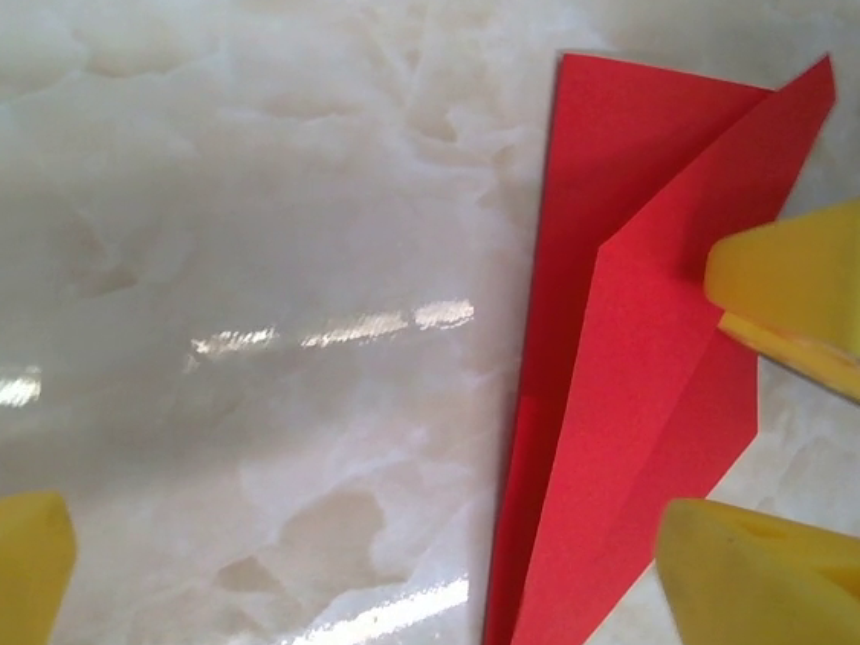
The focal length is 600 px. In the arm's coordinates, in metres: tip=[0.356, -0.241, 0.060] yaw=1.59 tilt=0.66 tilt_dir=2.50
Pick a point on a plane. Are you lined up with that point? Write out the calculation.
Plane: pixel (631, 378)
Spot straight below the gripper: (278, 468)
Offset right in the image ≈ 0.096 m
Offset up in the image ≈ 0.018 m
Image right, in the arm's axes = (cos(yaw), sin(yaw)) = (cos(1.59), sin(1.59)) = (-0.019, 1.000)
Image up, in the arm's axes = (-sin(yaw), cos(yaw)) = (-1.000, -0.019)
Move = offset right × image right + offset up × image up = 0.096 × (-0.019, 1.000) + 0.018 × (-1.000, -0.019) = (-0.020, 0.096) m
Goal = tip + move = (0.356, -0.241) + (-0.020, 0.096) = (0.336, -0.145) m
Length of the move = √((-0.020)² + 0.096²) = 0.098 m
Lined up (within 0.02 m)? 0.098 ≥ 0.02, so no
